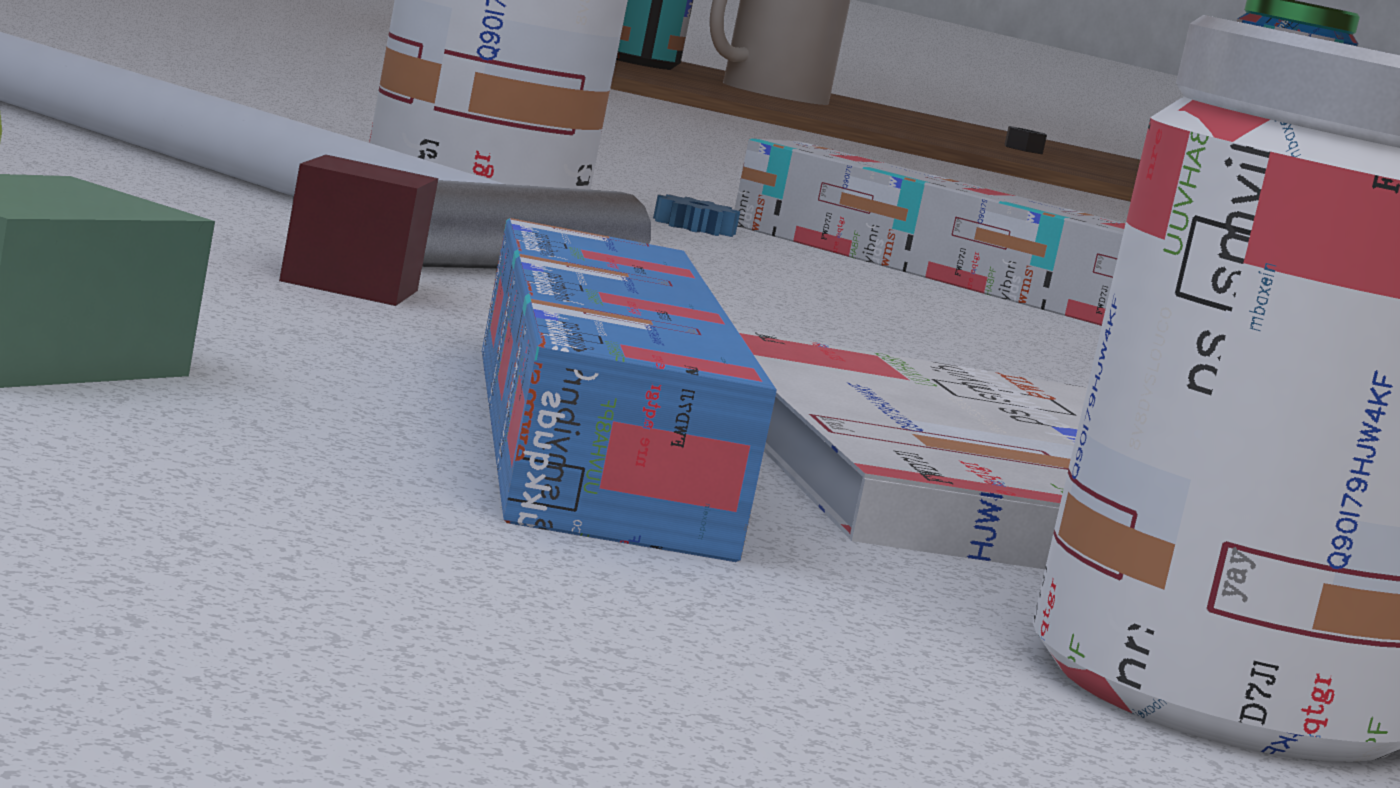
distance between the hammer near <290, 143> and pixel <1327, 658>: 51.7 centimeters
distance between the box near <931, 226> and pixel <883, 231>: 2.1 centimeters
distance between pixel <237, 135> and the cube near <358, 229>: 19.0 centimeters
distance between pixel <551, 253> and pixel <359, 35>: 111.6 centimeters
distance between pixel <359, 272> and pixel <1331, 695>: 35.4 centimeters
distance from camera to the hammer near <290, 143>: 89.1 centimeters
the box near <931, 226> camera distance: 104.3 centimeters
